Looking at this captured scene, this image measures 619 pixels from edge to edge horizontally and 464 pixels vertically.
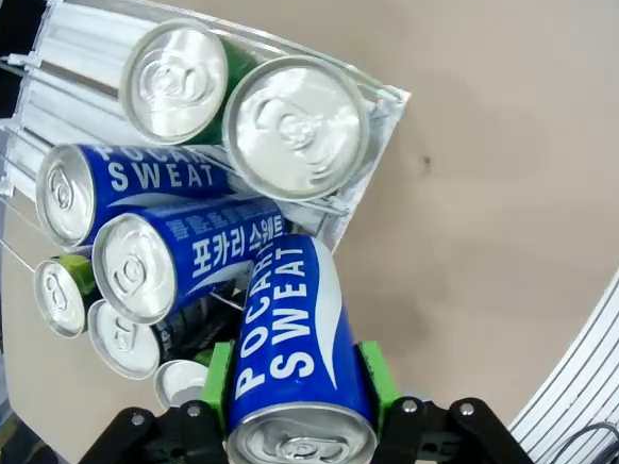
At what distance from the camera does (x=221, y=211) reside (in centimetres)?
20.7

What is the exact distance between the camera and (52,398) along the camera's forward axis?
42.2 cm

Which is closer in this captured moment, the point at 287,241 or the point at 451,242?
the point at 287,241

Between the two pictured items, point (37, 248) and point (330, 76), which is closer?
point (330, 76)

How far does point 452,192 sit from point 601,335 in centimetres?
33.7

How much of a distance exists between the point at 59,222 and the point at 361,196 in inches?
7.75

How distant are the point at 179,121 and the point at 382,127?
15.1cm

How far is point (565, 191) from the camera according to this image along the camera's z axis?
0.789ft

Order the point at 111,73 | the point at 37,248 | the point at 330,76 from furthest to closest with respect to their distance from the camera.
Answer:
the point at 37,248 → the point at 111,73 → the point at 330,76

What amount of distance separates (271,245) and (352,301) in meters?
0.112

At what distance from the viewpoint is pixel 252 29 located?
10.29 inches

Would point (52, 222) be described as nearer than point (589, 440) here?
Yes

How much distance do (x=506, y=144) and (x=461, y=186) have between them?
0.047 m

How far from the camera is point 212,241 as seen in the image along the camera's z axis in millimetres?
187

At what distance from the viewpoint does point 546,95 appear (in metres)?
0.229

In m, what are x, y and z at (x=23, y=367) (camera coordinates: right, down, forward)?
(-0.420, 0.198, 0.425)

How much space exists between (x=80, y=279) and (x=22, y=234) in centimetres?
26.3

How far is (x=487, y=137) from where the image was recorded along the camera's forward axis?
0.808ft

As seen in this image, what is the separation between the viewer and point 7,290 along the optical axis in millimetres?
395

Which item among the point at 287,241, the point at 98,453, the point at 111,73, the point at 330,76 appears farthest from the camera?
the point at 111,73

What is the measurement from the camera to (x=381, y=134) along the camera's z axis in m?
0.252

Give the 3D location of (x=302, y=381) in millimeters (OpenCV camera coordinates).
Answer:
(-2, 45, 109)

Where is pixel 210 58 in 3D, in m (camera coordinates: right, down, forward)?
(-0.038, -0.067, 0.134)
